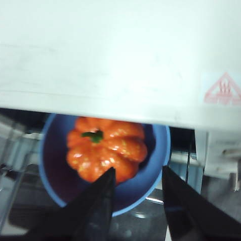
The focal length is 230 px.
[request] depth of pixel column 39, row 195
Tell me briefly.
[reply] Pixel column 39, row 195 sits about 37.0cm away.
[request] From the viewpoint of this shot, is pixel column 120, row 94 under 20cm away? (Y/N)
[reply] Y
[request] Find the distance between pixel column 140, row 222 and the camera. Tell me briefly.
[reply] 31.0cm, roughly.
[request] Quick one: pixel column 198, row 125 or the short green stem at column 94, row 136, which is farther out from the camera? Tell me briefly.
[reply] The short green stem at column 94, row 136 sits farther back.
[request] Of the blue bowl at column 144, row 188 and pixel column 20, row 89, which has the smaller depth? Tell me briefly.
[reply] Going with pixel column 20, row 89.
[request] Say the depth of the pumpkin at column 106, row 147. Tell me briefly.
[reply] Its depth is about 21.3cm.
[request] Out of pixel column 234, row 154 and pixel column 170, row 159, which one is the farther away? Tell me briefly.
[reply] Pixel column 170, row 159.
